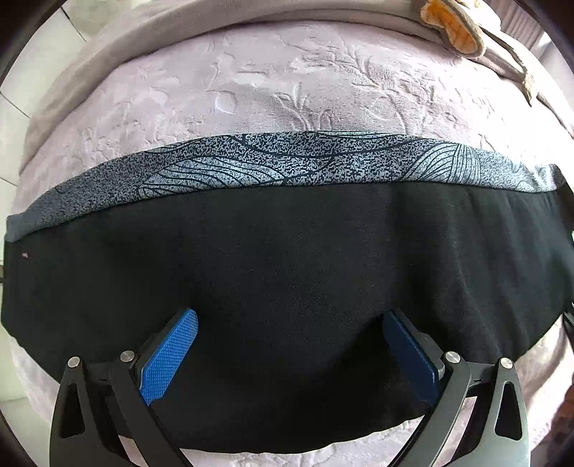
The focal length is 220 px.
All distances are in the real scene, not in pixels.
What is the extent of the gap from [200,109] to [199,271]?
114 millimetres

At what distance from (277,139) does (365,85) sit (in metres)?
0.092

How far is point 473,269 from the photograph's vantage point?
0.098m

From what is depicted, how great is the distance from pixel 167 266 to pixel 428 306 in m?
0.143

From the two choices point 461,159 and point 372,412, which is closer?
point 372,412

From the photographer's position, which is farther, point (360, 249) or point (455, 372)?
point (360, 249)

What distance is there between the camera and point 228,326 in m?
0.101

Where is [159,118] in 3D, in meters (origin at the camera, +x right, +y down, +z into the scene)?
(-0.099, -0.096, 0.130)

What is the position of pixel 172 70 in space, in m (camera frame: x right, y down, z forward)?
(-0.113, -0.167, 0.144)

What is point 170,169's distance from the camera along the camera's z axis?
0.113 meters

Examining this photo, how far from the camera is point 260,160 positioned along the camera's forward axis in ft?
0.372

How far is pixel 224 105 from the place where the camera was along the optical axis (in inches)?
5.08

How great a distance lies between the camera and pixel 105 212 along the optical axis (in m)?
0.118

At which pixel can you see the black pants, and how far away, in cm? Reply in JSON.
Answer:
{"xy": [287, 273], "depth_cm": 10.7}

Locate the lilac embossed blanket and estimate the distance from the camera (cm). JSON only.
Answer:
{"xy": [251, 90], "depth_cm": 13.1}

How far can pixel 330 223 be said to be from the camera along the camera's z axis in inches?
4.37

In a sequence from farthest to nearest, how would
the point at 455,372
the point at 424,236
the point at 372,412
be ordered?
the point at 424,236
the point at 372,412
the point at 455,372

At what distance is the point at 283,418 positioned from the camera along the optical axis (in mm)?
85

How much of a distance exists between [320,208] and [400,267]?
0.171 feet
